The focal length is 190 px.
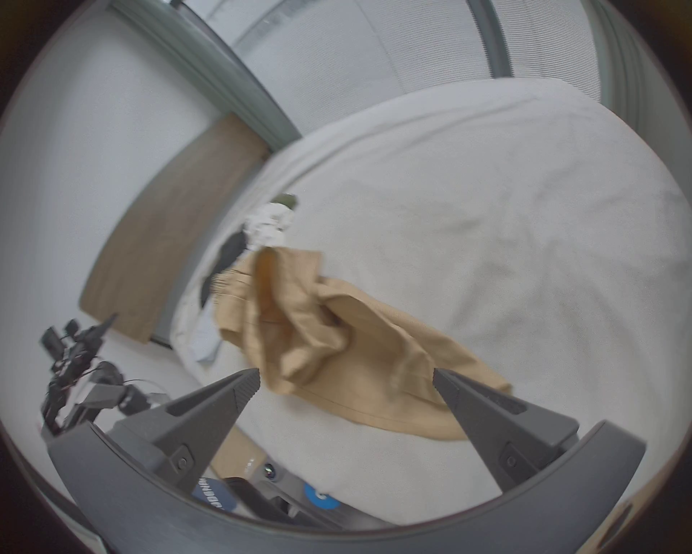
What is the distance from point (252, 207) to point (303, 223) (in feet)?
1.539

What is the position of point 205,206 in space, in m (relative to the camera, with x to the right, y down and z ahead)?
(-0.780, -0.396, 0.857)

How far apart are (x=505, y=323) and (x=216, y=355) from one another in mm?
594

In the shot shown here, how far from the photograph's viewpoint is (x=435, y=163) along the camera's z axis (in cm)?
34.1

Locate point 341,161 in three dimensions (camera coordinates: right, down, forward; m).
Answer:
(-0.011, -0.374, 0.549)

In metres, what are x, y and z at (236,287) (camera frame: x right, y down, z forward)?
(-0.178, 0.016, 0.279)

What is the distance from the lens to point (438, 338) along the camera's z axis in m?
0.183

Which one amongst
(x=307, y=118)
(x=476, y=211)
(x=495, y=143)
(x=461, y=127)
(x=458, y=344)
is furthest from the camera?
(x=307, y=118)

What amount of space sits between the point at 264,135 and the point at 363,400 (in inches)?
63.31

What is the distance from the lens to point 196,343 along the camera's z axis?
42.6cm

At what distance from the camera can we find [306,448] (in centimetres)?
20.6

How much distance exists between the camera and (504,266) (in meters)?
0.192

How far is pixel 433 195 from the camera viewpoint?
30.4 cm

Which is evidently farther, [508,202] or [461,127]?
[461,127]

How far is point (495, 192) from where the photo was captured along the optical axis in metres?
0.241

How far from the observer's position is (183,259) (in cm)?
77.0

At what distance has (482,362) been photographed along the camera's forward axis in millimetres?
160

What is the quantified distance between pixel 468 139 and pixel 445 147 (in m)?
0.065

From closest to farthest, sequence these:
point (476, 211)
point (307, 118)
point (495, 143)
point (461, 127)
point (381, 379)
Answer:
1. point (381, 379)
2. point (476, 211)
3. point (495, 143)
4. point (461, 127)
5. point (307, 118)

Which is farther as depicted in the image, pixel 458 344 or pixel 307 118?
pixel 307 118

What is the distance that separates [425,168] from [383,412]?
17.32 inches

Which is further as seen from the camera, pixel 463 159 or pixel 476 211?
pixel 463 159

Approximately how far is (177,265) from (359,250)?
0.952m
